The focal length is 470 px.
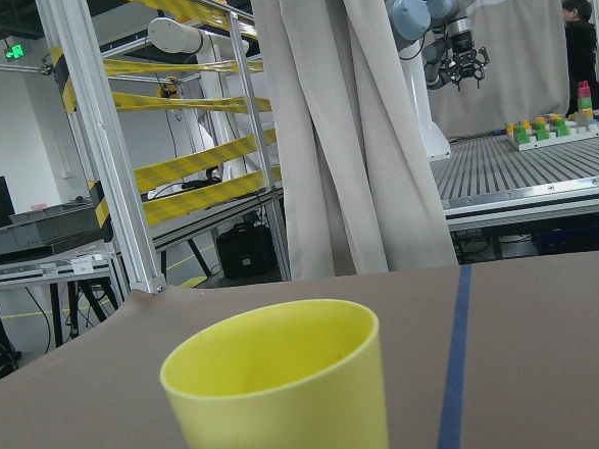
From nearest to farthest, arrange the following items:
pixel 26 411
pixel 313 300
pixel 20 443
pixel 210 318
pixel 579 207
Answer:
pixel 313 300 < pixel 20 443 < pixel 26 411 < pixel 210 318 < pixel 579 207

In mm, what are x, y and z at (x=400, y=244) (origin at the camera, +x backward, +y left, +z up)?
(-1035, -220, -43)

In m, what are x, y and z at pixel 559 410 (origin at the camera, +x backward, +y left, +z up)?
(-0.235, -0.129, -0.093)

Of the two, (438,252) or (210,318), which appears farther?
(438,252)

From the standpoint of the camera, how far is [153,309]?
55.7 cm

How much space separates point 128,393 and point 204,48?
7.560 ft

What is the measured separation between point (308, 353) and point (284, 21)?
3.110 feet

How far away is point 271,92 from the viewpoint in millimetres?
1057

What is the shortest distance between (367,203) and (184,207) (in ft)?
3.234

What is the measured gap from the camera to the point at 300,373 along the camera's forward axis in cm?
20.2

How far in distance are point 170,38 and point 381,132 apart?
5.033 ft

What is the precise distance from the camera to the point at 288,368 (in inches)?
7.96

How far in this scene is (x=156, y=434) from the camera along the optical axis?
29.1cm

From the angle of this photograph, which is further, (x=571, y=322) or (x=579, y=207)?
(x=579, y=207)

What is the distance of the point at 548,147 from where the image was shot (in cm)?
168.6

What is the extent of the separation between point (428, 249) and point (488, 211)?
0.167 metres

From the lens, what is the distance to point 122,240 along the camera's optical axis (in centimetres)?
60.2

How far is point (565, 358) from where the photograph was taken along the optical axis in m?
0.280

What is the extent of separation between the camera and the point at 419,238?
101.9 centimetres

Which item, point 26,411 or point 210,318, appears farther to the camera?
point 210,318

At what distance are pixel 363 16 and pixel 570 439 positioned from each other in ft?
3.055

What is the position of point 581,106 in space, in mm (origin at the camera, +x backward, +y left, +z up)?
(-1777, -1050, 440)

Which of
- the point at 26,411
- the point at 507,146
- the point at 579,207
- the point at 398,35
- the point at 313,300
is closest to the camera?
the point at 313,300
